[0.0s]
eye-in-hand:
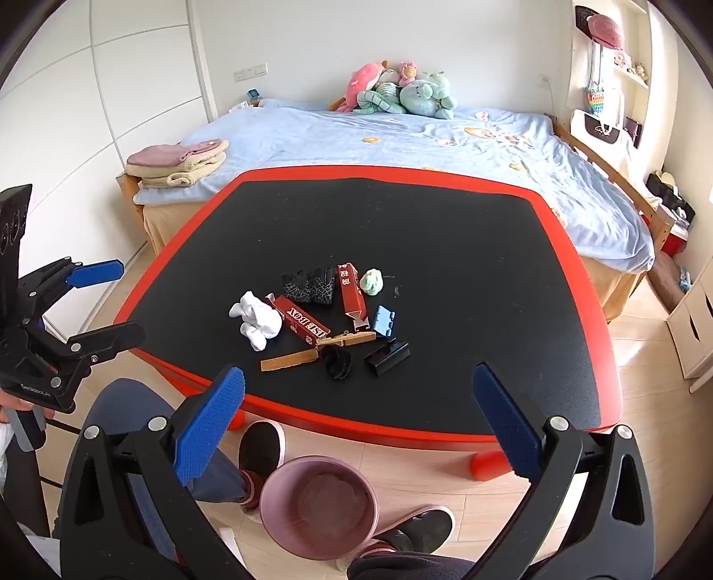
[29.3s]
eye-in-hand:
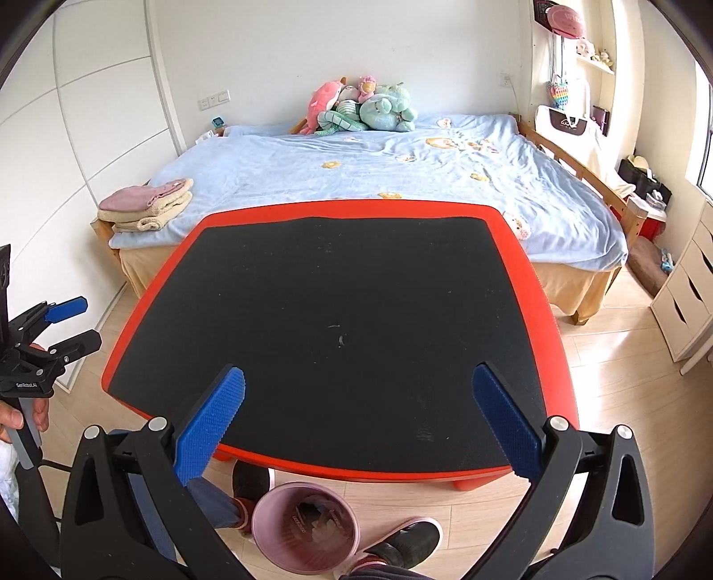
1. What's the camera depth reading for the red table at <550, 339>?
300 millimetres
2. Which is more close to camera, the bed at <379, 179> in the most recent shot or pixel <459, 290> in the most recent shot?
pixel <459, 290> in the most recent shot
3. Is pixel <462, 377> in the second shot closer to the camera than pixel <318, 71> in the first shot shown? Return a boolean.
true
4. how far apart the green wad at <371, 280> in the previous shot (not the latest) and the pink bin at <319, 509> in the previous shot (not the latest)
549 millimetres
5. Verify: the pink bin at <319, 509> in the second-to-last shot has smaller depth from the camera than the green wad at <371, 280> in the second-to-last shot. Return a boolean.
false
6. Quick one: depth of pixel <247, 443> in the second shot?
254 millimetres
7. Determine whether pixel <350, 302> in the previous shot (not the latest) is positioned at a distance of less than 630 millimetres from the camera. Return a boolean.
true
